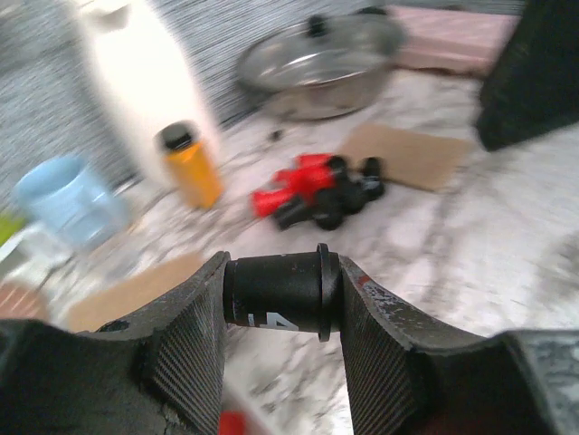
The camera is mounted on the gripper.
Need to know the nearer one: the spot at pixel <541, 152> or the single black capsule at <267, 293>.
That's the single black capsule at <267, 293>.
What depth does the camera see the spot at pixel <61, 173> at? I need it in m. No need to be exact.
About 0.45 m from the camera.
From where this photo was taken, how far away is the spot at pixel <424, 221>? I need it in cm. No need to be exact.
38 cm or so.
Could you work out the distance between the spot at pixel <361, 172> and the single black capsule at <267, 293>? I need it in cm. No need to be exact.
roughly 31 cm
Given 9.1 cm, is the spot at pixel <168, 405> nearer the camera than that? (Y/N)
Y.
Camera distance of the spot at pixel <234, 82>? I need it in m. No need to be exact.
The depth is 0.65 m.
